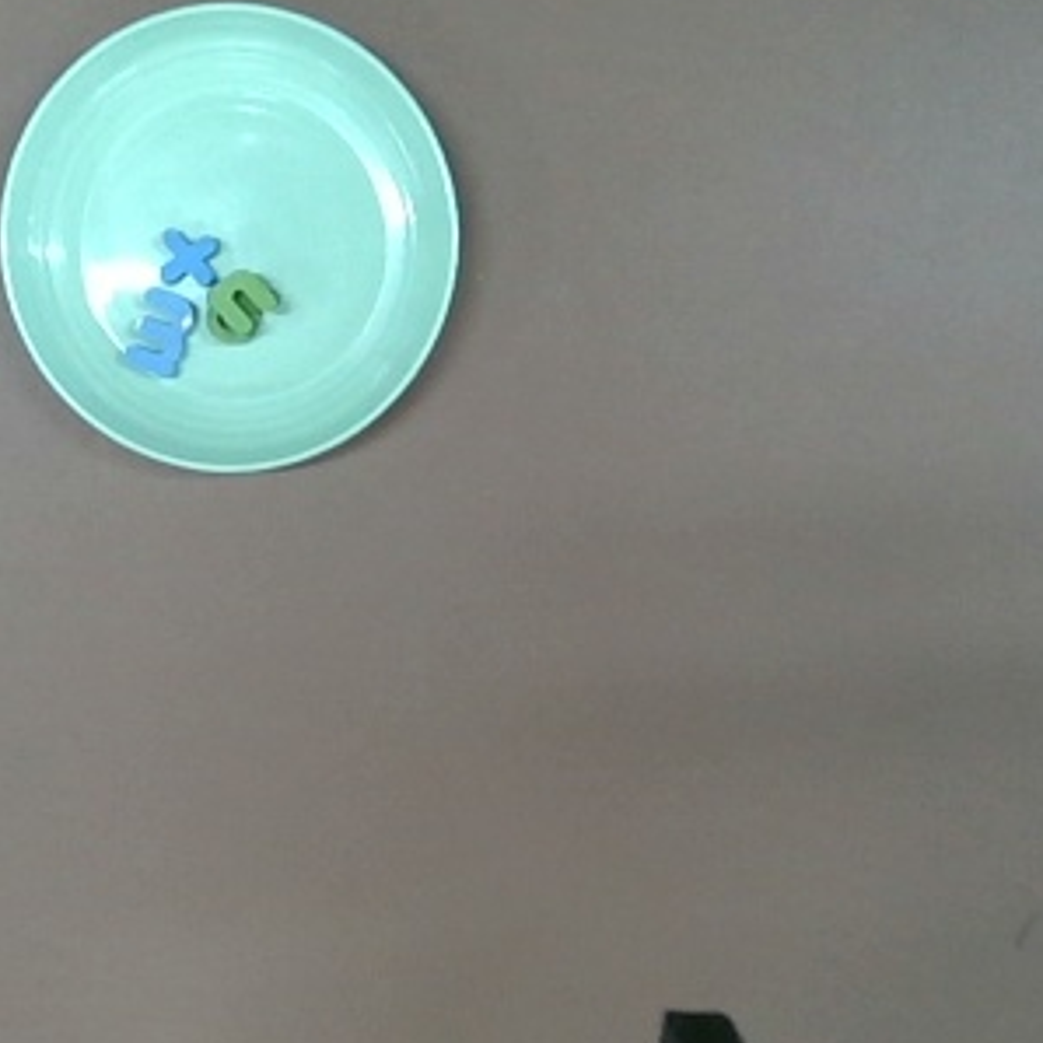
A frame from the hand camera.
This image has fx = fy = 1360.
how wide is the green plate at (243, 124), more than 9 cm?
yes

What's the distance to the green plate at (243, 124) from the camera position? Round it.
60 cm.

